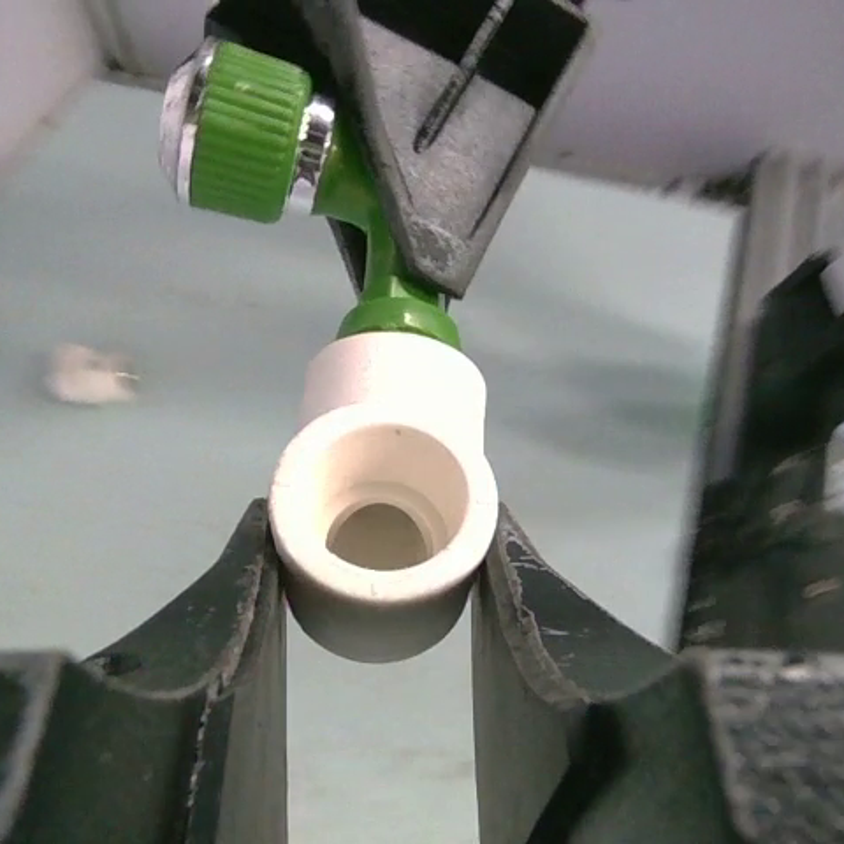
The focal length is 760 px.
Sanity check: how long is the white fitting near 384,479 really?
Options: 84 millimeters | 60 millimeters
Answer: 60 millimeters
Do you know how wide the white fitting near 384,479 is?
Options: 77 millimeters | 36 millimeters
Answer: 36 millimeters
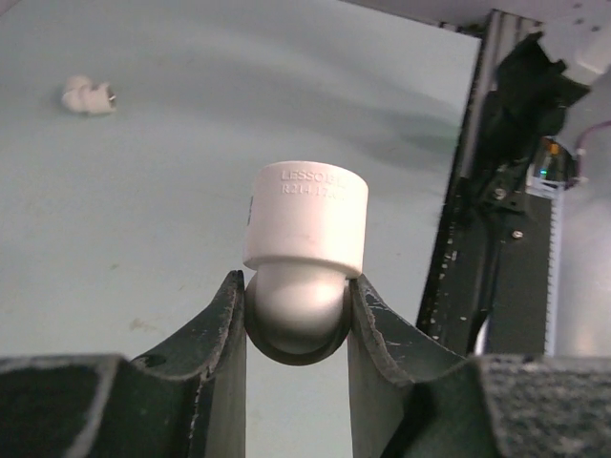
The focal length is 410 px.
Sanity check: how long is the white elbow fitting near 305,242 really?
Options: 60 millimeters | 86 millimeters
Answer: 60 millimeters
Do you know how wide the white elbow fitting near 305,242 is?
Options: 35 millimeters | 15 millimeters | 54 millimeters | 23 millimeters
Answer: 35 millimeters
